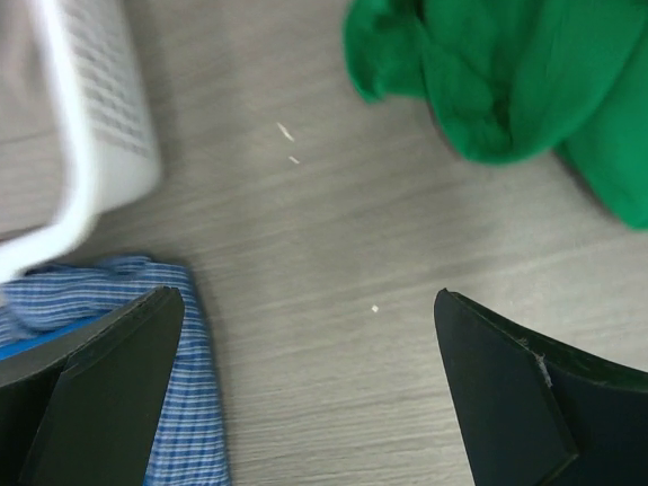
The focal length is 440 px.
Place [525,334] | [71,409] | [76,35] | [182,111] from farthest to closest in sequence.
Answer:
[182,111] > [76,35] > [525,334] > [71,409]

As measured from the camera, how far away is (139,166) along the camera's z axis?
0.824 ft

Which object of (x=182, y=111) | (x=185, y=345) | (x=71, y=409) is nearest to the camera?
(x=71, y=409)

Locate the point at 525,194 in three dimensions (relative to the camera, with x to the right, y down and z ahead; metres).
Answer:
(0.108, -0.026, 0.237)

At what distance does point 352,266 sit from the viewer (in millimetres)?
265

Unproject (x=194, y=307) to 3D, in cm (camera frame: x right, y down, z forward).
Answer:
(-8.2, 4.0, 27.7)

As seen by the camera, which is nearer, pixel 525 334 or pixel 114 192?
pixel 525 334

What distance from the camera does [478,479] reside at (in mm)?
114

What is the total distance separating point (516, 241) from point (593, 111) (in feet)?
0.247

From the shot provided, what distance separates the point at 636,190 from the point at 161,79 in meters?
0.277

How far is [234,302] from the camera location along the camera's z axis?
11.28 inches

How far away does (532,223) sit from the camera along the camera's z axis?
237mm

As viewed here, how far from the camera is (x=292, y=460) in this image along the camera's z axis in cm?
28.3

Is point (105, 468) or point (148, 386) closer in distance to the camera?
point (105, 468)

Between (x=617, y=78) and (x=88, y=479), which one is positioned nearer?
(x=88, y=479)

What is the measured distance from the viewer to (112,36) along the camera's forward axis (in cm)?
25.6

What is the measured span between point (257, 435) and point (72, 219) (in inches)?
7.13

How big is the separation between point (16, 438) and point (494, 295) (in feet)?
0.745

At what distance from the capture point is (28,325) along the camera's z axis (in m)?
0.277

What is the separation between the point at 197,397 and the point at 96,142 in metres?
0.156

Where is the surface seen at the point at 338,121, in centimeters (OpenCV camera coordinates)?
(0.9, -7.2, 26.1)

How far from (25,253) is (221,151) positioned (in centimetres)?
12.7

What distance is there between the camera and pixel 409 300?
257mm
